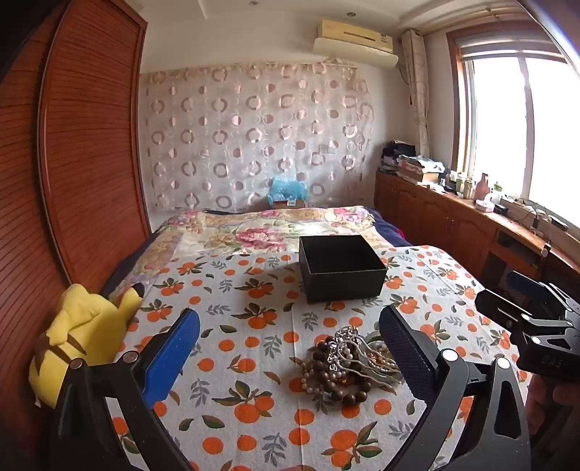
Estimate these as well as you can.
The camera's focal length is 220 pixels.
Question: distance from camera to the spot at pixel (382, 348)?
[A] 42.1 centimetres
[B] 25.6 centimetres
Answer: B

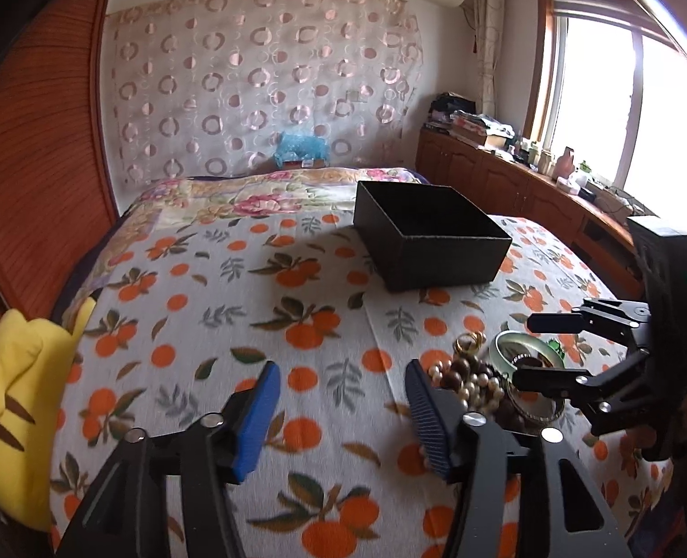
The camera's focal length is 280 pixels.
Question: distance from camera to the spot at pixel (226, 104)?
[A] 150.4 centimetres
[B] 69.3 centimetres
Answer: A

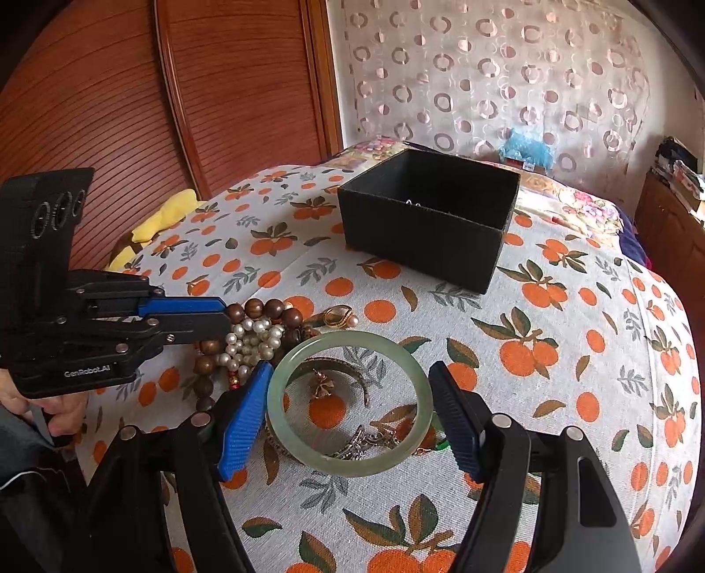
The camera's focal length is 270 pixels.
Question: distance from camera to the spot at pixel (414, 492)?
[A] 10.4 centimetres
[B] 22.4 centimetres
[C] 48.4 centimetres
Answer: A

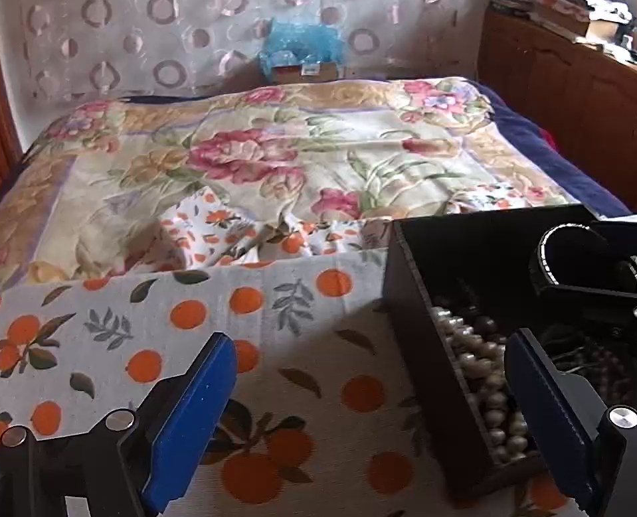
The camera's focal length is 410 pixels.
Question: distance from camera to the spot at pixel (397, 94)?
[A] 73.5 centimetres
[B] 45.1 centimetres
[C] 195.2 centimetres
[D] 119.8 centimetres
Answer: D

